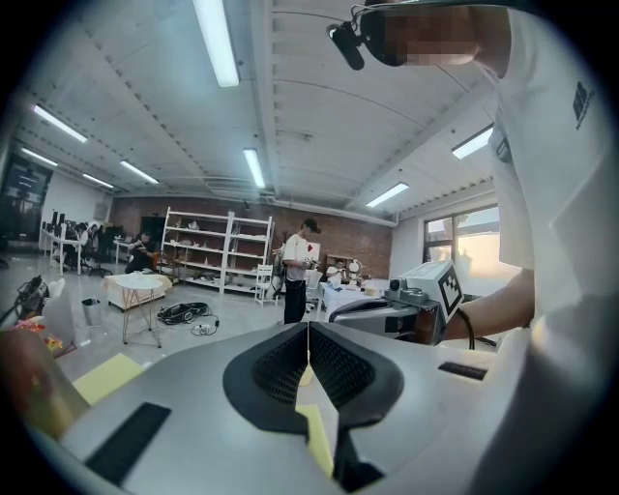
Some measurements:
how far away is the surface at (266, 165) from the surface at (306, 200)
[m] 1.73 metres
how far away is the surface at (218, 144) from the surface at (239, 155)
[m] 0.46 metres
how far away is the surface at (342, 296) from the camera in this shot
[m] 1.53 metres
What depth does the camera see the surface at (297, 179) at? [m] 3.30 metres
Checking: how far is the surface at (266, 165) from my camera right now? [m] 2.81 metres
Estimate the camera's range to the surface at (306, 200). [m] 4.30 metres
